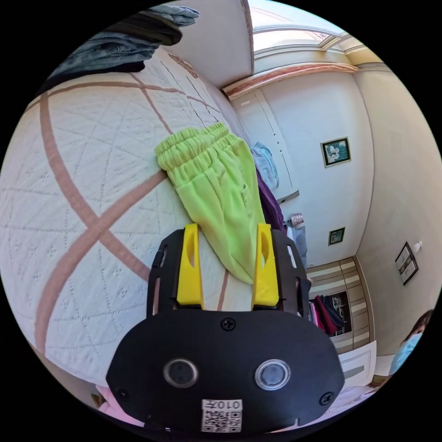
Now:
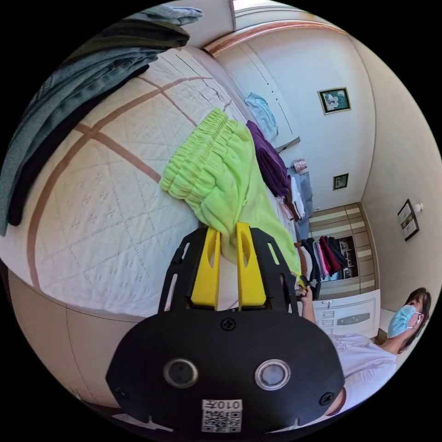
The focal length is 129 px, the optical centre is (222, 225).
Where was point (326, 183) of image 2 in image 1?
[322, 238]
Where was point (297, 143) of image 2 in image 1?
[296, 197]
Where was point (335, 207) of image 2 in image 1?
[329, 262]
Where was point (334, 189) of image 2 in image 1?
[329, 244]
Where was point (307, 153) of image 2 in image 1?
[305, 207]
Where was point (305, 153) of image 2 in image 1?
[302, 207]
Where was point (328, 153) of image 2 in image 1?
[325, 207]
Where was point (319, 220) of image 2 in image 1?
[313, 276]
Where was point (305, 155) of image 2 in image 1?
[302, 210]
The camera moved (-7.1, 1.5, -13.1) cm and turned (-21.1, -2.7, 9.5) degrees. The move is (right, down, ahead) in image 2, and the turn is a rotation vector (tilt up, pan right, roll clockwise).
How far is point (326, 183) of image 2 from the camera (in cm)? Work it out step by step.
Same point in image 1: (322, 238)
Lens distortion: too large to triangulate
Depth ≈ 278.7 cm
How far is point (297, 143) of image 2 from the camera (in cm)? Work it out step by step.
Same point in image 1: (296, 197)
Lens distortion: too large to triangulate
Depth ≈ 206.8 cm
